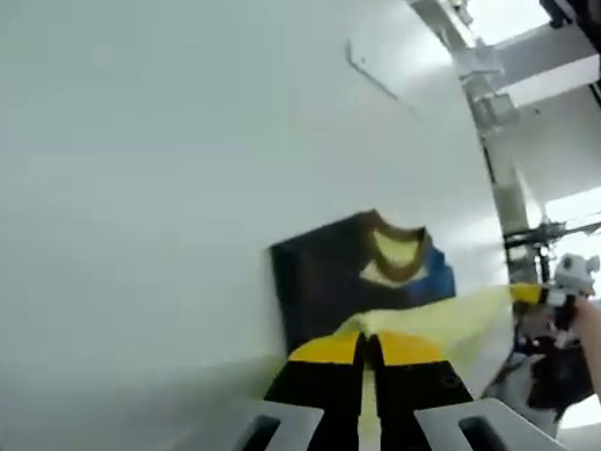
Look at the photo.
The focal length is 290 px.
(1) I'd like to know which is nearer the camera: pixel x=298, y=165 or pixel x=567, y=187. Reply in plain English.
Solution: It looks like pixel x=298, y=165 is nearer.
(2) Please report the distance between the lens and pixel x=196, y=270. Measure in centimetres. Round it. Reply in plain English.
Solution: Roughly 18 centimetres.
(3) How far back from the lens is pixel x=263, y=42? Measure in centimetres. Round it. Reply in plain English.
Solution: 26 centimetres or so.
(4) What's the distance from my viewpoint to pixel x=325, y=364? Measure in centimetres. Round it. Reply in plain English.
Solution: Approximately 9 centimetres.
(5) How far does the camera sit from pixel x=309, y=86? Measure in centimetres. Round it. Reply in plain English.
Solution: It's roughly 29 centimetres from the lens.
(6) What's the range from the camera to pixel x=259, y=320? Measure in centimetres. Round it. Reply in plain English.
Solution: The camera is 20 centimetres from pixel x=259, y=320.
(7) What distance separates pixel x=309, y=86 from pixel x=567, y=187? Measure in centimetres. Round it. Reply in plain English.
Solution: Looks like 503 centimetres.
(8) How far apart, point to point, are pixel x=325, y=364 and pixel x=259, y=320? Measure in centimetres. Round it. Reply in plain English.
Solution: Roughly 12 centimetres.
